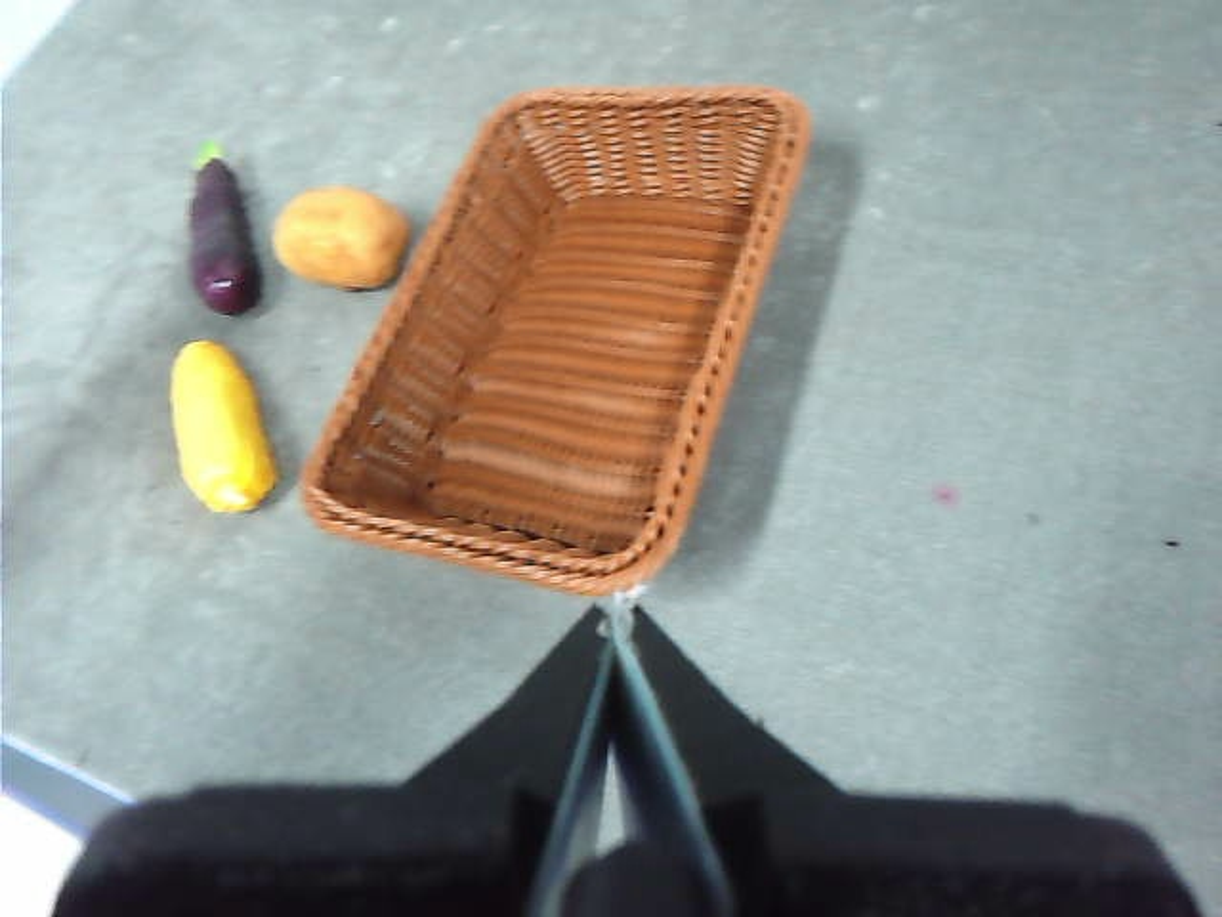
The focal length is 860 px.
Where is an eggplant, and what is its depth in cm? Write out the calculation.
Pixel: (226, 277)
Edge pixels: (192, 236), (247, 223)
Span in pixels = √((247 − 192)² + (236 − 223)²) = 57 px
True span ≈ 3.6 cm
Depth = focal length × true span / span in pixels = 860 × 3.6 / 57 = 54.3 cm
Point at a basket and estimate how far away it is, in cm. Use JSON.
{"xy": [527, 411], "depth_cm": 46.7}
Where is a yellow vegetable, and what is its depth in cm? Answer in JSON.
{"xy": [226, 463], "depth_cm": 47.4}
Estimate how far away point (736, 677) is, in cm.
37.6
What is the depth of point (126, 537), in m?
0.506
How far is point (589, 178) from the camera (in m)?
0.524
